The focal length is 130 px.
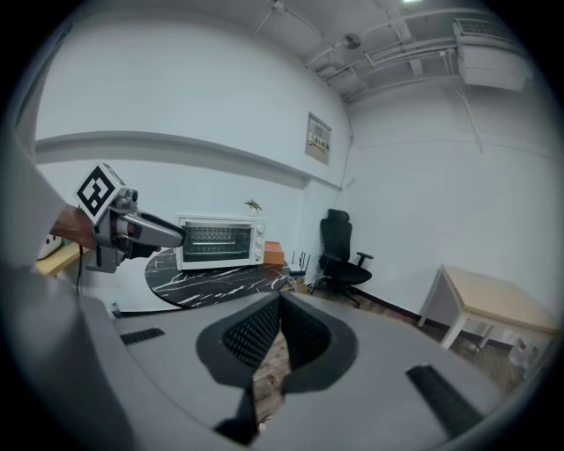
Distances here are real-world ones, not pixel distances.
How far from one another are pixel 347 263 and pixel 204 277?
1.66m

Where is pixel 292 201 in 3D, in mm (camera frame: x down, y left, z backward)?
(-288, -85, -1481)

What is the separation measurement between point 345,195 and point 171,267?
208.8 centimetres

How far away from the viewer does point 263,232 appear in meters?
0.68

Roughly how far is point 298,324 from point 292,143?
1407 millimetres

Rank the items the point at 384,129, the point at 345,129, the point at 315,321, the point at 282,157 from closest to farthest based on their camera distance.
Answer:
the point at 315,321 → the point at 282,157 → the point at 384,129 → the point at 345,129

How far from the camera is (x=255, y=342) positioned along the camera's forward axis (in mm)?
70

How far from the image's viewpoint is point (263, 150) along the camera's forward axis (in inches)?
40.08

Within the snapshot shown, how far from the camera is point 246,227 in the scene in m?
0.62

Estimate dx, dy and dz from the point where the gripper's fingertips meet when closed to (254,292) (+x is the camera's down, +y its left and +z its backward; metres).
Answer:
(0.205, 0.113, -0.380)

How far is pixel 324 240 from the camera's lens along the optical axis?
1.64 metres

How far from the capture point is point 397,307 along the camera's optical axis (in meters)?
1.19

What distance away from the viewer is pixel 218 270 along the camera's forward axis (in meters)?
0.60

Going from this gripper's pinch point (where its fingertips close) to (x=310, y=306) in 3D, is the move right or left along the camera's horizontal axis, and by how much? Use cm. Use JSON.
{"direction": "right", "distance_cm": 2.4}

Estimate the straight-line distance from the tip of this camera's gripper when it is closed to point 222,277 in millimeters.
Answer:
552

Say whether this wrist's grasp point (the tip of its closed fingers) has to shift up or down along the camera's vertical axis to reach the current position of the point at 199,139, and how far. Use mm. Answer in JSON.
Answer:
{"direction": "up", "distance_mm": 652}

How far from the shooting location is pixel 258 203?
4.093ft

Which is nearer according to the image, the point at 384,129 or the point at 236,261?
the point at 236,261

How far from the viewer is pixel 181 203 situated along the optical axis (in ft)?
2.78

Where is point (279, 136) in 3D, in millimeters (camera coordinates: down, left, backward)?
(-834, 44, -1080)

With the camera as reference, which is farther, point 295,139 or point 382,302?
point 382,302

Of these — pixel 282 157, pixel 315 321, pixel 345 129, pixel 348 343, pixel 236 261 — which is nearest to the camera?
pixel 348 343

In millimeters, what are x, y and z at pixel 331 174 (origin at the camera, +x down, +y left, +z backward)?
(-676, -614, -1608)

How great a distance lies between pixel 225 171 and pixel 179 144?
0.43m

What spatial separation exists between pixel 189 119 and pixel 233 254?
3.129 feet

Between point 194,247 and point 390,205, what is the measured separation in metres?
1.93

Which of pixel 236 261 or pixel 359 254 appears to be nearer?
pixel 236 261
